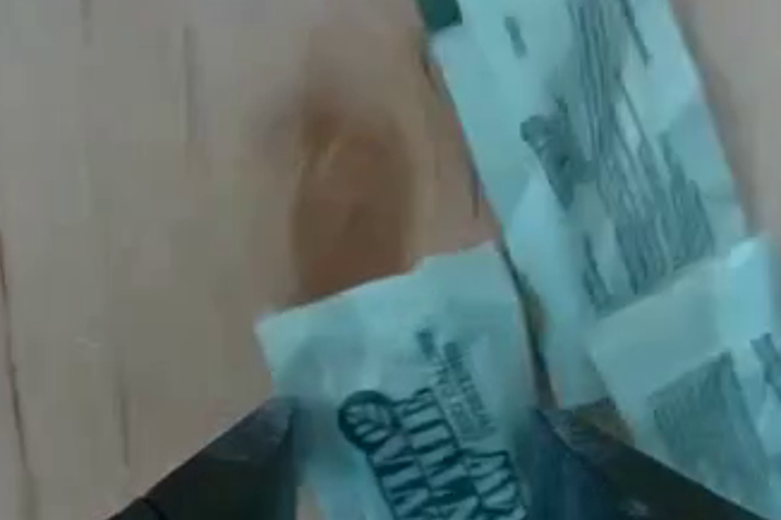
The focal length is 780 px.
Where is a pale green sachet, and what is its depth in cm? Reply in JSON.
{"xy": [564, 61], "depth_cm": 10.6}
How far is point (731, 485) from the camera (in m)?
0.113
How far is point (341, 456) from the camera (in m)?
0.107
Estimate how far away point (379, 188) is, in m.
0.108
